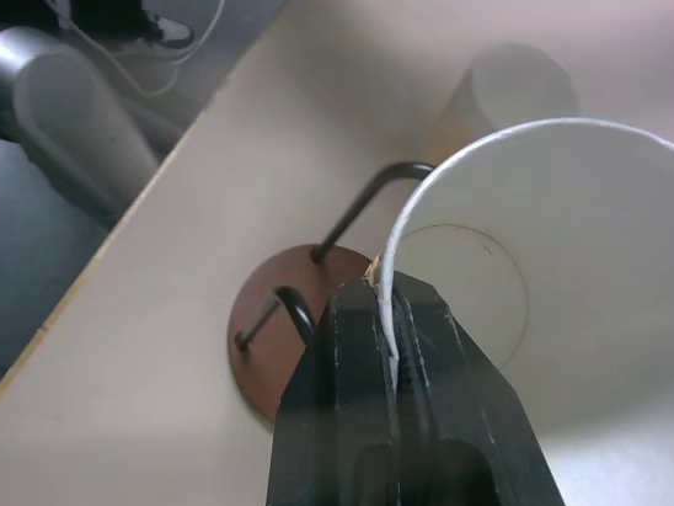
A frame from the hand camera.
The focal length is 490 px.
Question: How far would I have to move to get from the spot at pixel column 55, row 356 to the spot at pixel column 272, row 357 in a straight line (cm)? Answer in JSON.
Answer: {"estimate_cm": 10.5}

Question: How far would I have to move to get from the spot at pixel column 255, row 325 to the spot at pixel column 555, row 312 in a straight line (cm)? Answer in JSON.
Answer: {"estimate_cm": 14.4}

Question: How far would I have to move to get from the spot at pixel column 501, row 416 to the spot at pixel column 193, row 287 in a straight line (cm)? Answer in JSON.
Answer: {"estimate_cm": 22.3}

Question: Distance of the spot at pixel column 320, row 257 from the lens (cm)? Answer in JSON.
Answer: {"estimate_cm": 26.8}

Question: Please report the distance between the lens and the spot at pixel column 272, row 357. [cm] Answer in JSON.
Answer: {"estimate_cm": 25.1}

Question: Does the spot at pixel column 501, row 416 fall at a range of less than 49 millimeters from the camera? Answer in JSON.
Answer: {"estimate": false}

